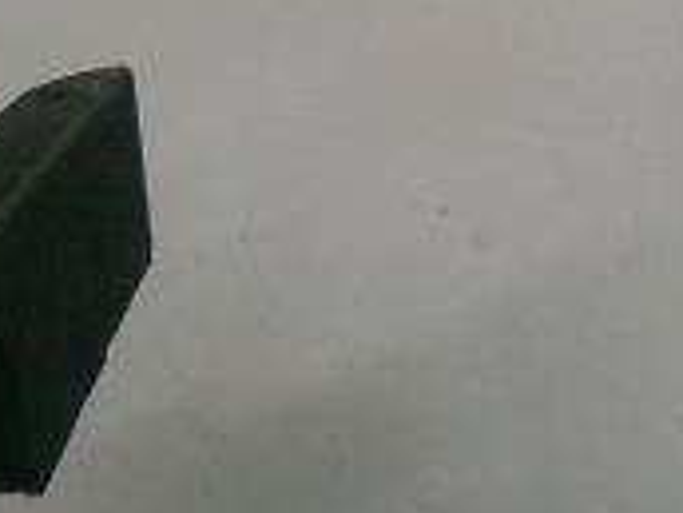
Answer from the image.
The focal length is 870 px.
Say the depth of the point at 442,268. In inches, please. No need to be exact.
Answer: It's about 7 inches away.
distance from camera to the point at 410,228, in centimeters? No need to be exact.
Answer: 18 centimeters or so.
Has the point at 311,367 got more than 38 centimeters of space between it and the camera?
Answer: No.
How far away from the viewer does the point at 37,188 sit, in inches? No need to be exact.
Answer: The depth is 3 inches.
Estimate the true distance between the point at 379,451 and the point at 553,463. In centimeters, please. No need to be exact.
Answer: 3 centimeters or so.
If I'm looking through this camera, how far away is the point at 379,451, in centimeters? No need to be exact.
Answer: 16 centimeters from the camera.
